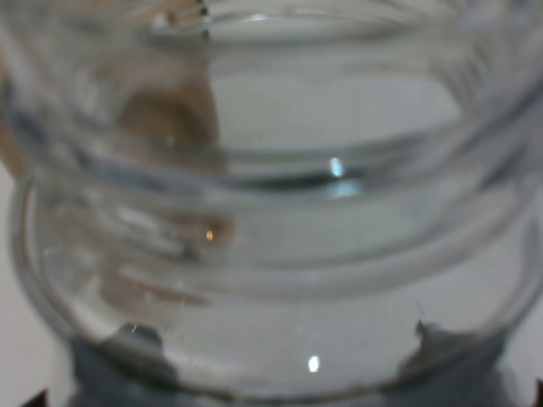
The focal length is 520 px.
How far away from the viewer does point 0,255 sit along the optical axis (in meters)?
0.20

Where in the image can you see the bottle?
[271, 213]

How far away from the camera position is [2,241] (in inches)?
8.08
